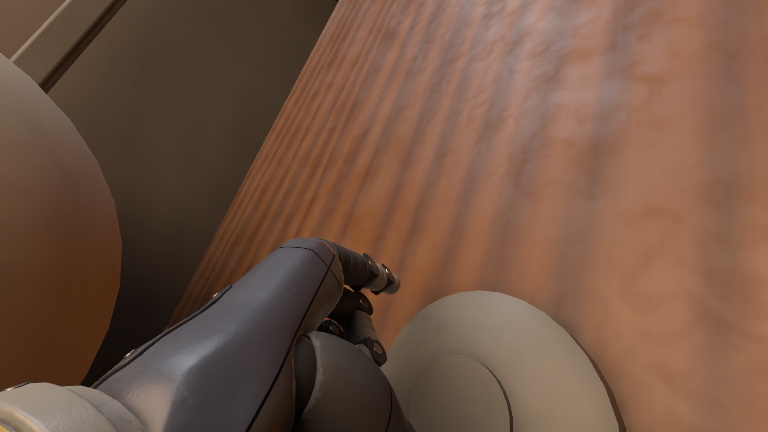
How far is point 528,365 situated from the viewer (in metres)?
0.168

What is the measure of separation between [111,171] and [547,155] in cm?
122.5

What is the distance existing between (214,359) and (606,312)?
187 millimetres

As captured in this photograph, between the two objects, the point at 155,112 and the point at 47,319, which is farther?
the point at 155,112

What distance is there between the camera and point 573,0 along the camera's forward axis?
30.4 cm

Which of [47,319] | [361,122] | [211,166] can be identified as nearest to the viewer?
[47,319]

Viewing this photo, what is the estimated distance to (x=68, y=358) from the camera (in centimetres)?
31.6

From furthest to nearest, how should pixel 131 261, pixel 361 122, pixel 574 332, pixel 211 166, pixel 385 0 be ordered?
pixel 211 166 > pixel 131 261 > pixel 385 0 > pixel 361 122 > pixel 574 332

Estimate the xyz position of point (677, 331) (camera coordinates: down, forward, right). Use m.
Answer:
(0.054, 0.154, 0.136)

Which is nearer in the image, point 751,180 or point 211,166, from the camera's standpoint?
point 751,180

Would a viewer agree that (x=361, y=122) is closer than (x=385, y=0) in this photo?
Yes

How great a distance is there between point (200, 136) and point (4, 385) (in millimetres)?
1079

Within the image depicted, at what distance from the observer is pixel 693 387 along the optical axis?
0.142 metres

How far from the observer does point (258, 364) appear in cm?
7.6

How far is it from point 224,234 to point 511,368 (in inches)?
24.33

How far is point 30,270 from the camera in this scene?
268 millimetres

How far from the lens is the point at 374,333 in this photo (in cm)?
16.9

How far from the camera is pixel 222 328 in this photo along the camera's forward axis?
8.0 cm

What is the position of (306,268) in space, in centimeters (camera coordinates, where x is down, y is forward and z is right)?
(1.8, 11.6, -2.7)

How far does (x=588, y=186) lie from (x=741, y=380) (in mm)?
118

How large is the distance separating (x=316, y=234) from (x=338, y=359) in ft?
1.086

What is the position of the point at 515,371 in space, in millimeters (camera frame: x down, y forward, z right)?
(80, 170, 68)

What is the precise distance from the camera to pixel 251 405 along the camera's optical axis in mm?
70
